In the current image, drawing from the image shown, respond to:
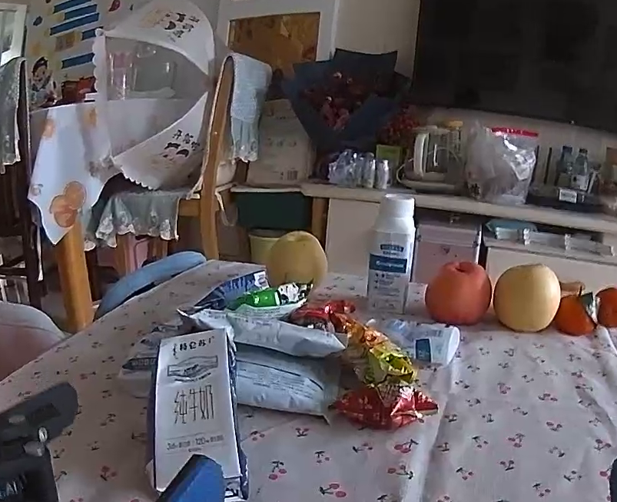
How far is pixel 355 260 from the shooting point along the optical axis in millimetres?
1635

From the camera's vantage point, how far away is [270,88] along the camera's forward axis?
186.4 centimetres

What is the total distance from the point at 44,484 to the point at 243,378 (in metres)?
0.244

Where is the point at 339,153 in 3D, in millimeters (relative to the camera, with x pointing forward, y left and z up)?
(1659, -99, 346)

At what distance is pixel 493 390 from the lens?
0.376 meters

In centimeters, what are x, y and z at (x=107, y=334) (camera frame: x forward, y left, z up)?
(49.3, 22.9, -8.3)

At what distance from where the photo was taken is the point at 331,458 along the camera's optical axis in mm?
300

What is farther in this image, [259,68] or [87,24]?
[87,24]

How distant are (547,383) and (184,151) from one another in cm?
141.2

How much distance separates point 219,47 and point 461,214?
1.047 meters

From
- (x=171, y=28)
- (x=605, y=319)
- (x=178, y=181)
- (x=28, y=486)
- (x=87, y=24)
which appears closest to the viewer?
(x=28, y=486)

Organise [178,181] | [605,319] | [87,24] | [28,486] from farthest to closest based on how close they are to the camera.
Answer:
1. [87,24]
2. [178,181]
3. [605,319]
4. [28,486]

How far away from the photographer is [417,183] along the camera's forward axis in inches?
61.18

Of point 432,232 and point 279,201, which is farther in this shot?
point 279,201

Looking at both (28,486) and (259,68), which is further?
(259,68)

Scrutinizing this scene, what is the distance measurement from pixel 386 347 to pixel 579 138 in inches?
62.18

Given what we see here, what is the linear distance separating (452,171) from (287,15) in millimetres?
967

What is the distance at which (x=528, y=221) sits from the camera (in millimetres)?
1480

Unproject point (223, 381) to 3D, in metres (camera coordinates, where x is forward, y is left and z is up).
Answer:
(0.303, 0.058, -0.084)

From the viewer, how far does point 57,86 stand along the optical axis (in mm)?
2168

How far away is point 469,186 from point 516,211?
6.98 inches

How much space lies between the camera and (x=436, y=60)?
1632mm

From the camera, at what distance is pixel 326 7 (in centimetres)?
175.9
